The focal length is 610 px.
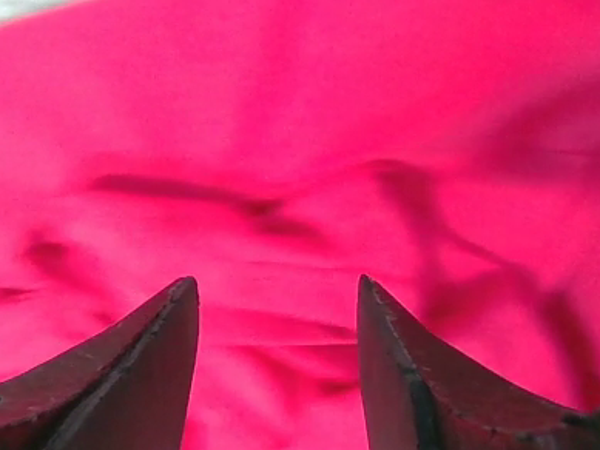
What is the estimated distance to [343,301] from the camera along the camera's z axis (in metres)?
0.21

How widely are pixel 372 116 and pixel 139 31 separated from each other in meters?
0.09

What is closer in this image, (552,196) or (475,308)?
(552,196)

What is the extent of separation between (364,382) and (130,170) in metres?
0.13

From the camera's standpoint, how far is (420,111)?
17.3 cm

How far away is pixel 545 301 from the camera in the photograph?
0.19 meters

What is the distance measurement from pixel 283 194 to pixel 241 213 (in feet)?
0.06

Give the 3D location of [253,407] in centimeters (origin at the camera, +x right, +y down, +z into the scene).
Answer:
(-1.7, 6.6, 22.1)

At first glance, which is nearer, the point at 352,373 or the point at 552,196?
the point at 552,196

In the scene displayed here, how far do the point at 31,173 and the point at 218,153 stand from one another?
81 millimetres

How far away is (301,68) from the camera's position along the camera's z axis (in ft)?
0.61

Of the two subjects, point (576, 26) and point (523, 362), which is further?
point (523, 362)

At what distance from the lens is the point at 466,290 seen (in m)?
0.20

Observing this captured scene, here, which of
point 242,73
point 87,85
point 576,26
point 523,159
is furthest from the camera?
point 87,85

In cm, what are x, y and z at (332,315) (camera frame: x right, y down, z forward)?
(1.1, 3.1, 20.8)

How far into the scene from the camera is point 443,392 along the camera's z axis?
8.0 cm

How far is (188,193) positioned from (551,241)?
12.1cm

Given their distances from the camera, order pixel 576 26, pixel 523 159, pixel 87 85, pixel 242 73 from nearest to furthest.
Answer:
pixel 576 26 < pixel 523 159 < pixel 242 73 < pixel 87 85

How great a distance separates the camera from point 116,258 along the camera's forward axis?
0.750 feet

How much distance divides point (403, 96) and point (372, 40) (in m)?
0.02

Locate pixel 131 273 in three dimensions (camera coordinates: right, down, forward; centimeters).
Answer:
(-6.3, 1.8, 22.7)

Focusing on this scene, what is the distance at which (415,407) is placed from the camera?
0.07 meters

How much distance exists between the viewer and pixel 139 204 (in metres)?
0.22
